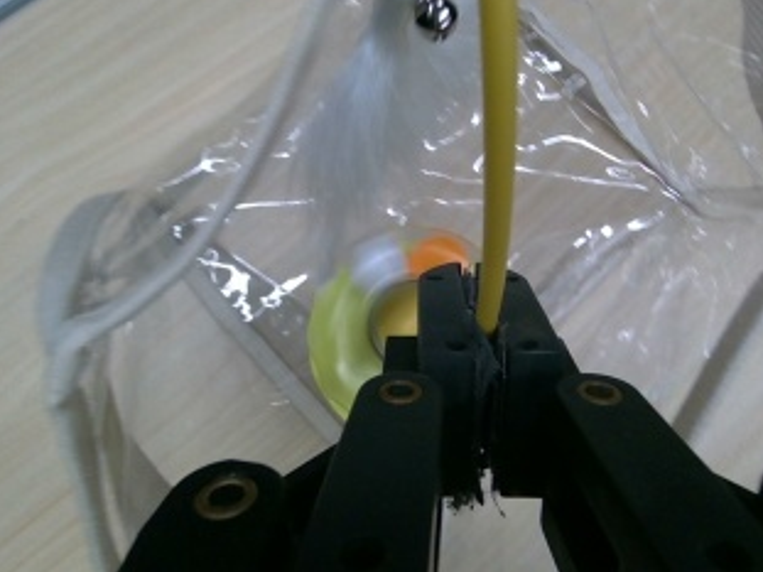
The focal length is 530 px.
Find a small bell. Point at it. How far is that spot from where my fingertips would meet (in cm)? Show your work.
Where the fingertips would meet: pixel (467, 317), depth ≈ 11.4 cm
Small bell: pixel (442, 28), depth ≈ 30.4 cm
Forward = object depth - fingertip depth = 30.4 - 11.4 = 19.0 cm
Right of the fingertips ≈ 0.2 cm
Down from the fingertips ≈ -15.3 cm
Total distance = sqrt(forward^2 + right^2 + down^2) = sqrt(19.0^2 + 0.2^2 + (-15.3)^2) = 24.4 cm
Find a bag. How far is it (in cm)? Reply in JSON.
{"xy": [715, 136], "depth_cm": 31.6}
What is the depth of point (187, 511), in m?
0.056
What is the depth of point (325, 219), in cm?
29.6
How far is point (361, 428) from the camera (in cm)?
6.7
